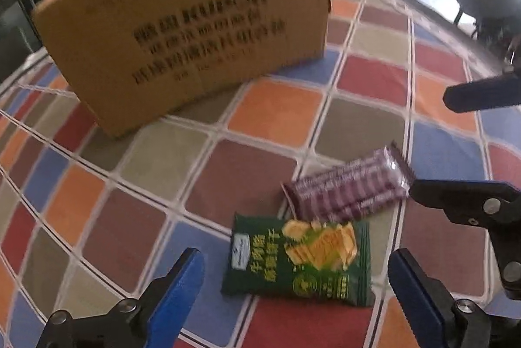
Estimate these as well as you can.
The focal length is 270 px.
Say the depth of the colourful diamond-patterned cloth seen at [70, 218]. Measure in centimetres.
18 centimetres

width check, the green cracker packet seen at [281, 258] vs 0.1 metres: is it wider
nope

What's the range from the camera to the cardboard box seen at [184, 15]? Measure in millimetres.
155 millimetres

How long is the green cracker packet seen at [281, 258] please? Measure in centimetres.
8 centimetres

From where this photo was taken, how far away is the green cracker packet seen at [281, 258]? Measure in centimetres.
15 centimetres

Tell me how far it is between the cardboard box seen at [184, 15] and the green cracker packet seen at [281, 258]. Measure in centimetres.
18 centimetres

